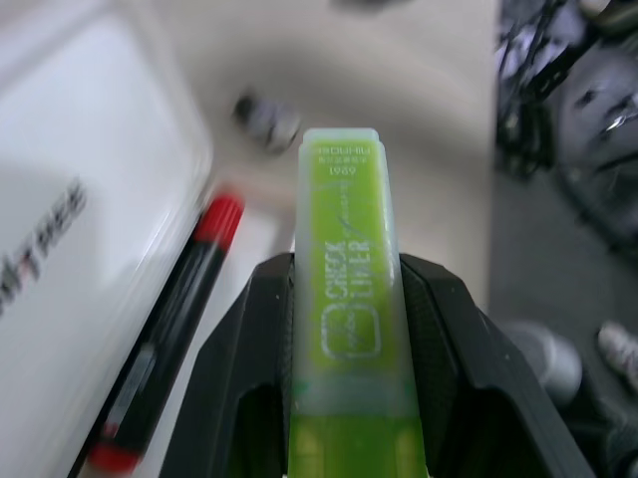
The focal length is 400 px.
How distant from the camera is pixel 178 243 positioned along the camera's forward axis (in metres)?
0.174

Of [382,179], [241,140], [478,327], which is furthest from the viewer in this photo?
[241,140]

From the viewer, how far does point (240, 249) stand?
0.177m

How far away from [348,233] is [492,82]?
30.4 centimetres

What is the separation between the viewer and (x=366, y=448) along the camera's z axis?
0.068m

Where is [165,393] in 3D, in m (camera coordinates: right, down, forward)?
(-0.054, 0.055, 0.139)

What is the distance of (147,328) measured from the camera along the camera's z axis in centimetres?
15.0

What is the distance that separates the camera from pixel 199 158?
191 mm

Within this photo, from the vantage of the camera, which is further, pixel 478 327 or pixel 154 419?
pixel 154 419

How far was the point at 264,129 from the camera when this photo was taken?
211 millimetres

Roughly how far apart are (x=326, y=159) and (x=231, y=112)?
4.96 inches

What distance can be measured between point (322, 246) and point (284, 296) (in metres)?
0.020

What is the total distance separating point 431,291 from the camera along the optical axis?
71 millimetres

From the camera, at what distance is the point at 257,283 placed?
76 millimetres

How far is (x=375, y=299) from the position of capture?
0.081 metres

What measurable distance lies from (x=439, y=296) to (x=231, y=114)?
0.176 metres

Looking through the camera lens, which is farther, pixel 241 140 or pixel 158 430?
pixel 241 140

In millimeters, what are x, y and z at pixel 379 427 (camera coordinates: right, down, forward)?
(11, 33, 69)

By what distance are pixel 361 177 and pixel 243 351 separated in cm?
5.8

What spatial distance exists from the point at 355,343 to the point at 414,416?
17 millimetres

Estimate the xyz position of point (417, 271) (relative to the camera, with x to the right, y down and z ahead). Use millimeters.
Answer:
(20, 6, 80)

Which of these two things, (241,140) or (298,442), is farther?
(241,140)

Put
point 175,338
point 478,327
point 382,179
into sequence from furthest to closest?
1. point 175,338
2. point 382,179
3. point 478,327
